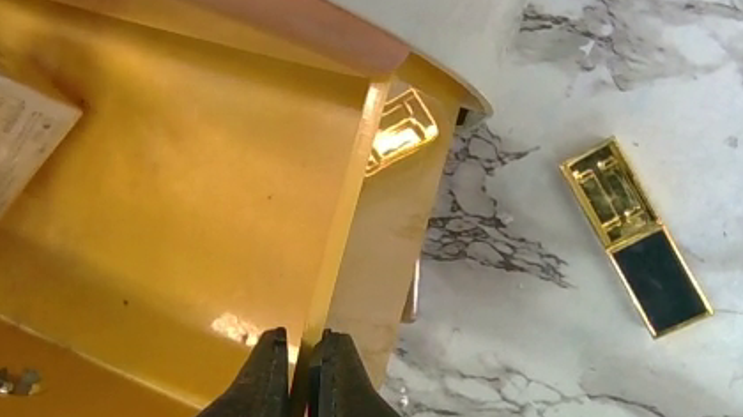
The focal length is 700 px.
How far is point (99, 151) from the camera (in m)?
0.244
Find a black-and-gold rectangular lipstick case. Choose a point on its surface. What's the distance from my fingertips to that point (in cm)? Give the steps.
Where the fingertips would meet: at (314, 348), depth ≈ 14.9 cm
Black-and-gold rectangular lipstick case: at (637, 242), depth ≈ 25.5 cm
Ahead = object depth − fingertip depth = 25.5 − 14.9 = 10.6 cm
Right of the fingertips ≈ 11.5 cm
Down from the fingertips ≈ -2.5 cm
Straight-line distance = √(ahead² + right² + down²) = √(10.6² + 11.5² + (-2.5)²) = 15.8 cm
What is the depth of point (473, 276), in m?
0.299
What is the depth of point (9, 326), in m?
0.256
